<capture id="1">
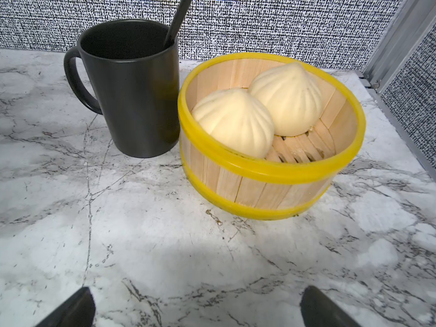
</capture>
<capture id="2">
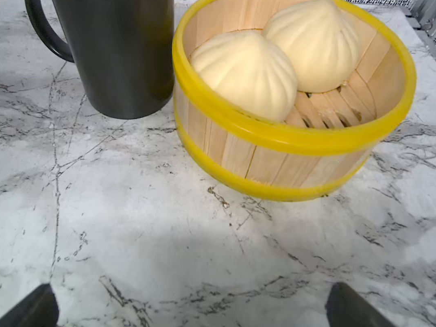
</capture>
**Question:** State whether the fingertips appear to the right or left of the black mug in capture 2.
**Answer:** right

